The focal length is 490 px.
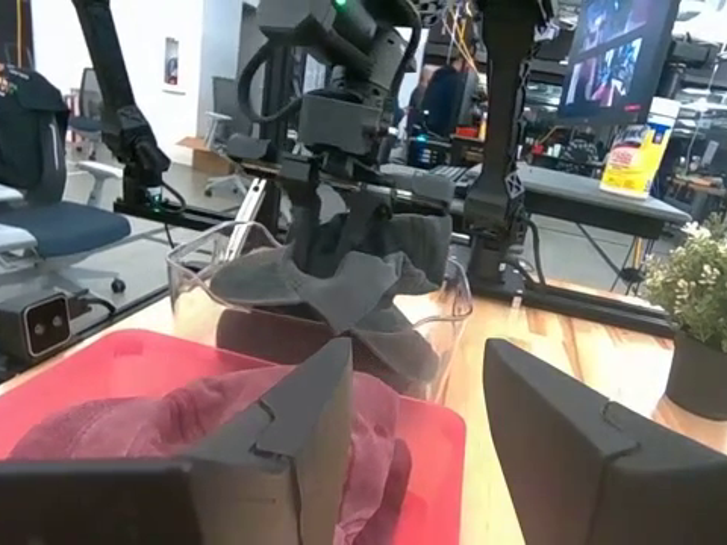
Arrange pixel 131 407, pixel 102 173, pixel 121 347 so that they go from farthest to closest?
1. pixel 102 173
2. pixel 121 347
3. pixel 131 407

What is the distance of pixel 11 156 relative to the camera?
83.52 inches

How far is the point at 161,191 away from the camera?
88.2cm

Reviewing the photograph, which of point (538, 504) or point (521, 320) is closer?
point (538, 504)

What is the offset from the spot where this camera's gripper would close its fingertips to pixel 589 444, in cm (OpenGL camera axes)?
(1.7, -0.4, 4.6)

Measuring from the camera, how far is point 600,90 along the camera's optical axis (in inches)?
44.20

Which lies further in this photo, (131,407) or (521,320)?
(521,320)

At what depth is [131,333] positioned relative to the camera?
1.191 ft

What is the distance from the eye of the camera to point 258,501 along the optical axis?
4.2cm

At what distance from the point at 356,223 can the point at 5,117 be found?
2.34 meters

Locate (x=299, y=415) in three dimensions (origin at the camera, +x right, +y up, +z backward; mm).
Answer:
(-9, -20, -68)

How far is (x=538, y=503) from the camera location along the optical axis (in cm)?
7.8

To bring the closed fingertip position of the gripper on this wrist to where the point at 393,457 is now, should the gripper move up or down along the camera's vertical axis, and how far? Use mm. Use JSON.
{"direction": "down", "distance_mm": 92}

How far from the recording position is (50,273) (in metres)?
2.24

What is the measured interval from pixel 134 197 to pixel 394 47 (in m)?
0.64

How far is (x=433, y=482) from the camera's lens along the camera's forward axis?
0.996 feet

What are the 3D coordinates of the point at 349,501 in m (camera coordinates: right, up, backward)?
(-0.007, -0.118, -0.251)

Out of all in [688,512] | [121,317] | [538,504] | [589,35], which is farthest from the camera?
[589,35]

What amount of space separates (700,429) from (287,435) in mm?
570

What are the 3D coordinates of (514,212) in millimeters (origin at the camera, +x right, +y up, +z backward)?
(220, 87, -709)

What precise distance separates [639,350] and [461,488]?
1.639 feet

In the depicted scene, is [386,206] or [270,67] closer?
[386,206]

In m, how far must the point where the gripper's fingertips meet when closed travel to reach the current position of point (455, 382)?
0.41

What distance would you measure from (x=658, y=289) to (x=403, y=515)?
341 mm

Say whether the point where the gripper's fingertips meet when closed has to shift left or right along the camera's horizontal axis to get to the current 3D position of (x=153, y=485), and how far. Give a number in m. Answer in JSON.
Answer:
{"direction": "left", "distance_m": 0.028}

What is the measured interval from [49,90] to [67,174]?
0.44 meters

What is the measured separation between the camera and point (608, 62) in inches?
43.00
